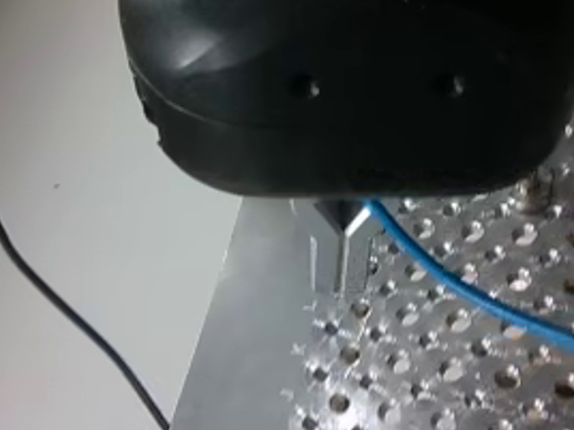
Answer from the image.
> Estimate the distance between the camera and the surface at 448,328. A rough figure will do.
252 mm
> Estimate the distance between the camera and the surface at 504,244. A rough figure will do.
260 mm
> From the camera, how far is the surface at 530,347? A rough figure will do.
237 mm
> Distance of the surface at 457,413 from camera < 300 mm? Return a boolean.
True
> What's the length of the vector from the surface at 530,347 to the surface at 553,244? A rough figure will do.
43 mm
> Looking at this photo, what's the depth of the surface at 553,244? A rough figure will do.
252 mm
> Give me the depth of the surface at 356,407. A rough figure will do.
249 mm
